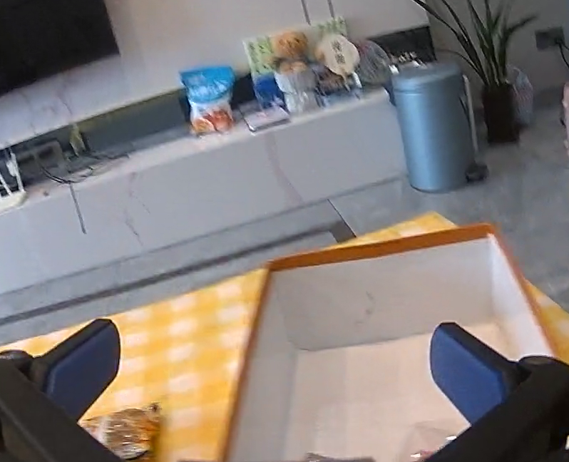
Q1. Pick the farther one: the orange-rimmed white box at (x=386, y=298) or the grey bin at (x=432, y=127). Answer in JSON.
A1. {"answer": "grey bin"}

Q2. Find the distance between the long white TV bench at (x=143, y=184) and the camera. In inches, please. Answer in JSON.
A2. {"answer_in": 69.9}

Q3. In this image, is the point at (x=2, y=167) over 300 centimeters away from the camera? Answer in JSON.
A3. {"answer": false}

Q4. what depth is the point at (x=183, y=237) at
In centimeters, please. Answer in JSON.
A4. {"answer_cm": 187.1}

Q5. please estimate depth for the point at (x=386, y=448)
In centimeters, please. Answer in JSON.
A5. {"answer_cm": 40.2}

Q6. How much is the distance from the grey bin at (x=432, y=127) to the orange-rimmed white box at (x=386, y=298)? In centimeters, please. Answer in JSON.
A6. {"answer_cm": 128.3}

